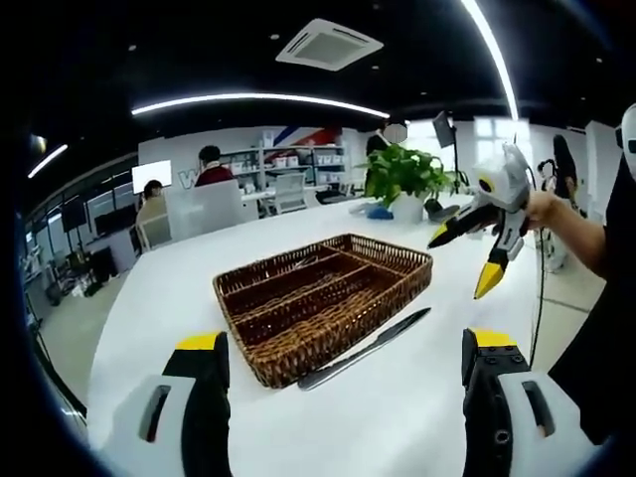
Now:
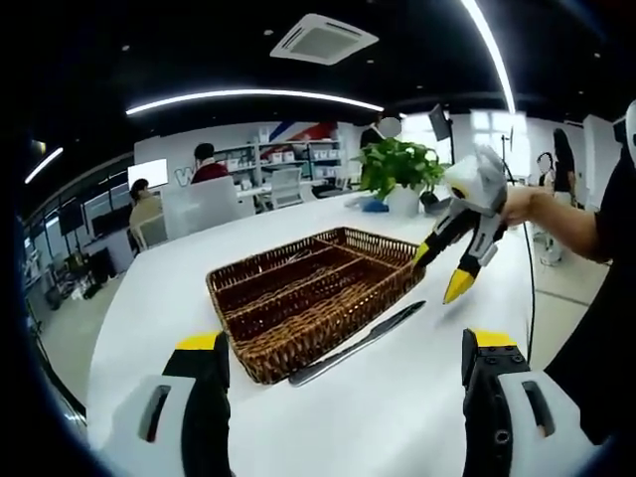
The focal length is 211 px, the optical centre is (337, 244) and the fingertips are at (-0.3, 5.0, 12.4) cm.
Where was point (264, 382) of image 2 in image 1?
[274, 386]
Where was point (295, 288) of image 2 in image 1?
[303, 294]
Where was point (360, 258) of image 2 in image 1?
[366, 265]
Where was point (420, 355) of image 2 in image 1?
[426, 361]
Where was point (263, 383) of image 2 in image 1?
[272, 387]
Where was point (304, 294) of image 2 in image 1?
[313, 300]
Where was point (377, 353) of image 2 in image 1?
[384, 358]
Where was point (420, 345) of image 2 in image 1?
[426, 351]
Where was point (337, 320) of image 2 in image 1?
[346, 325]
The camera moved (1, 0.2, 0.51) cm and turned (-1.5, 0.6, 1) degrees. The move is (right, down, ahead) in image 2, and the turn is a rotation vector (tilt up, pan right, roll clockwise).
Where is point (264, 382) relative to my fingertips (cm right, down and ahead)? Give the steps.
Same point in image 1: (274, 386)
Lens distortion: too large to triangulate
Estimated depth ≈ 18.5 cm
Right of the camera ≈ -7.9 cm
Down from the camera ≈ 15.0 cm
From the fingertips = (right, down, depth) − fingertips = (-7.9, 15.0, 18.5) − (-0.3, 5.0, 12.4) = (-7.6, 10.0, 6.1) cm
Would closing now pinch that exact spot? no
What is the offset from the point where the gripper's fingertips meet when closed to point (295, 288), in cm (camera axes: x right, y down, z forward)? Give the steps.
Same point in image 1: (303, 294)
Lens distortion: small
With the camera's turn undone = (303, 294) rotated by (1.5, -0.6, -1) degrees = (302, 289)
Disparity in x = 302 − 295 = 7 px, too small to triangulate
Estimated depth ≈ 29.0 cm
Right of the camera ≈ -5.9 cm
Down from the camera ≈ 6.2 cm
From the fingertips = (right, down, depth) − fingertips = (-5.9, 6.2, 29.0) − (-0.3, 5.0, 12.4) = (-5.6, 1.2, 16.6) cm
Would closing now pinch that exact spot? no
